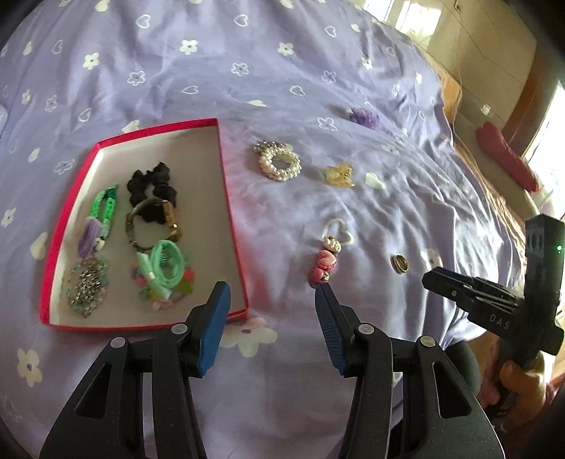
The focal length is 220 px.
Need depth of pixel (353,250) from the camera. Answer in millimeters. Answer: 222 millimeters
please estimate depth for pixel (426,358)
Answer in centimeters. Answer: 5.3 centimeters
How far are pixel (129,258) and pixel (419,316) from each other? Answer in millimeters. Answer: 301 millimeters
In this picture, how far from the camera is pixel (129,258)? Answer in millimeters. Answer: 182 millimeters
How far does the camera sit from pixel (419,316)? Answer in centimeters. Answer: 17.7 centimeters
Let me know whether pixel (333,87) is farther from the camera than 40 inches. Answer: no
